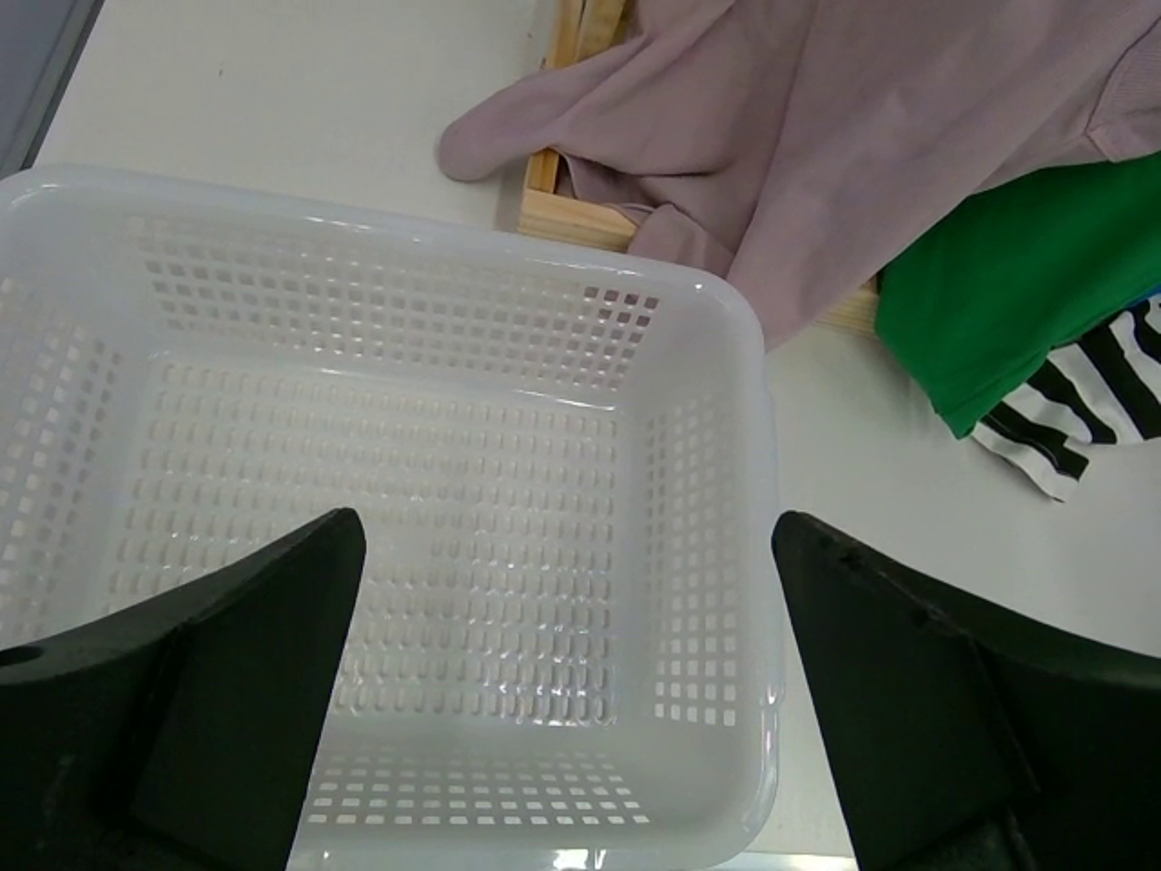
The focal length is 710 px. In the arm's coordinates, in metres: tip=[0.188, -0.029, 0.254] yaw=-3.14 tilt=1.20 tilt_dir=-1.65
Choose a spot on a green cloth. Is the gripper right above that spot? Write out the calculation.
Green cloth: pixel (1049, 253)
Going straight down, the gripper lands at: (477, 623)
Offset right in the image: about 0.271 m
Offset up in the image: about 0.184 m
Image right, in the arm's axes = (cos(yaw), sin(yaw)) = (cos(-3.14), sin(-3.14)) = (-1.000, -0.002)
Image up, in the arm's axes = (-sin(yaw), cos(yaw)) = (0.002, -1.000)
Move = offset right * image right + offset up * image up = 0.271 * (-1.000, -0.002) + 0.184 * (0.002, -1.000) = (-0.271, -0.185) m
Goal = tip + move = (0.188, -0.029) + (-0.271, -0.185) = (-0.083, -0.214) m
Length of the move = sqrt((-0.271)^2 + (-0.185)^2) = 0.328 m
Lined up (within 0.02 m)? 0.328 >= 0.02, so no
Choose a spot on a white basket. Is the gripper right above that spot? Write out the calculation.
White basket: pixel (537, 418)
Going straight down, the gripper lands at: (477, 623)
Offset right in the image: about 0.028 m
Offset up in the image: about 0.119 m
Image right, in the arm's axes = (cos(yaw), sin(yaw)) = (cos(-3.14), sin(-3.14)) = (-1.000, -0.002)
Image up, in the arm's axes = (-sin(yaw), cos(yaw)) = (0.002, -1.000)
Move = offset right * image right + offset up * image up = 0.028 * (-1.000, -0.002) + 0.119 * (0.002, -1.000) = (-0.028, -0.119) m
Goal = tip + move = (0.188, -0.029) + (-0.028, -0.119) = (0.160, -0.148) m
Length of the move = sqrt((-0.028)^2 + (-0.119)^2) = 0.122 m
Lined up (within 0.02 m)? 0.122 >= 0.02, so no
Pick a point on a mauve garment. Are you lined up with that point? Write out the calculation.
Mauve garment: pixel (784, 140)
Going straight down, the gripper lands at: (477, 623)
Offset right in the image: about 0.125 m
Offset up in the image: about 0.226 m
Image right, in the arm's axes = (cos(yaw), sin(yaw)) = (cos(-3.14), sin(-3.14)) = (-1.000, -0.002)
Image up, in the arm's axes = (-sin(yaw), cos(yaw)) = (0.002, -1.000)
Move = offset right * image right + offset up * image up = 0.125 * (-1.000, -0.002) + 0.226 * (0.002, -1.000) = (-0.125, -0.226) m
Goal = tip + move = (0.188, -0.029) + (-0.125, -0.226) = (0.063, -0.255) m
Length of the move = sqrt((-0.125)^2 + (-0.226)^2) = 0.258 m
Lined up (within 0.02 m)? 0.258 >= 0.02, so no
